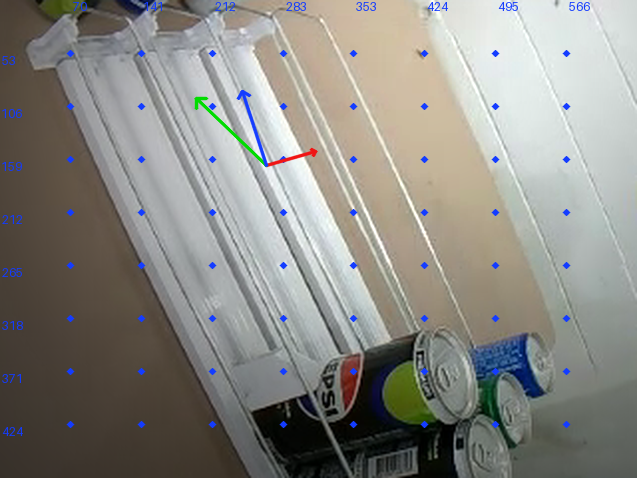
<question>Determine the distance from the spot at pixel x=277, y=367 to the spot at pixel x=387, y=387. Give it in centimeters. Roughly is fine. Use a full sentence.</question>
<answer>The spot at pixel x=277, y=367 and the spot at pixel x=387, y=387 are 9 cm apart.</answer>
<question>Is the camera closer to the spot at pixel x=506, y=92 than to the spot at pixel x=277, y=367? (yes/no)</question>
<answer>no</answer>
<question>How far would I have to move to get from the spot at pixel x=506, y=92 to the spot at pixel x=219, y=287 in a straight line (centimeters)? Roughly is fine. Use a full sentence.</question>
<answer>The distance separating the spot at pixel x=506, y=92 and the spot at pixel x=219, y=287 is roughly 164 cm.</answer>
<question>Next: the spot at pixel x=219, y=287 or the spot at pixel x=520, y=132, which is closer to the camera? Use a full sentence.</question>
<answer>Between the spot at pixel x=219, y=287 and the spot at pixel x=520, y=132, the one that comes first in depth is the spot at pixel x=219, y=287.</answer>
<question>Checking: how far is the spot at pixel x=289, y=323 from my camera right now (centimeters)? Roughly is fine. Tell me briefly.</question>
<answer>The spot at pixel x=289, y=323 sits 52 cm from the camera.</answer>
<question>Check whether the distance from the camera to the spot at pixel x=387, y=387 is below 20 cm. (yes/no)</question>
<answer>no</answer>
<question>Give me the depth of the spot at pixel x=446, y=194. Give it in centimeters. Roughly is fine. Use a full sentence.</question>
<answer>The camera sees the spot at pixel x=446, y=194 at a depth of 85 cm.</answer>
